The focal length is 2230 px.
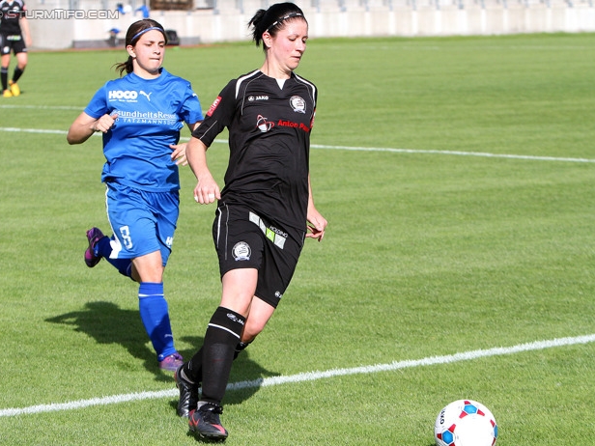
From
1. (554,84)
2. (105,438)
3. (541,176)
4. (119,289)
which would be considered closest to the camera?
(105,438)

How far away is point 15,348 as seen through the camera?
14779 millimetres

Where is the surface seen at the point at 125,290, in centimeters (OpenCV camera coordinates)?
(-142, 55, 1836)

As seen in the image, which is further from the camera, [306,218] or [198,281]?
[198,281]

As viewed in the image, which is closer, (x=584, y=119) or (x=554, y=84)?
(x=584, y=119)

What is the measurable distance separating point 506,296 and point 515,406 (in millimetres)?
5240

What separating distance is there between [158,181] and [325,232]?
8167mm

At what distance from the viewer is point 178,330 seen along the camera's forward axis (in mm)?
15866

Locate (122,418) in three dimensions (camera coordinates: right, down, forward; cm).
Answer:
(-94, 104, 1187)

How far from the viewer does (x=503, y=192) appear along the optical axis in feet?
88.5

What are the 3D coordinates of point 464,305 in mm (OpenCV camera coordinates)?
(1268, 629, 16939)

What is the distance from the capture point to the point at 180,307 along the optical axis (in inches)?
672

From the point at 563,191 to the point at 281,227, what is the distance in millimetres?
15627

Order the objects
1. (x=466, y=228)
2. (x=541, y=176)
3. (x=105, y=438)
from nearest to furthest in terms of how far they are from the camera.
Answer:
(x=105, y=438), (x=466, y=228), (x=541, y=176)

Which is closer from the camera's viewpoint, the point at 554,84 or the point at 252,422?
the point at 252,422

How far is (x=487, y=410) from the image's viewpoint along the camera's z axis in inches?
429

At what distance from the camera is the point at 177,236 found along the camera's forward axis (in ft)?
74.3

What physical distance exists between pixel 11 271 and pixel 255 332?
787 centimetres

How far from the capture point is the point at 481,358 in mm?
14166

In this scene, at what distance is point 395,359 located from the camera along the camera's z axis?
14.1 m

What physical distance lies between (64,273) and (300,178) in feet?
24.9

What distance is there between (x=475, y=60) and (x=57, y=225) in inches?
2024

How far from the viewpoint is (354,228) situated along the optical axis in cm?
2311
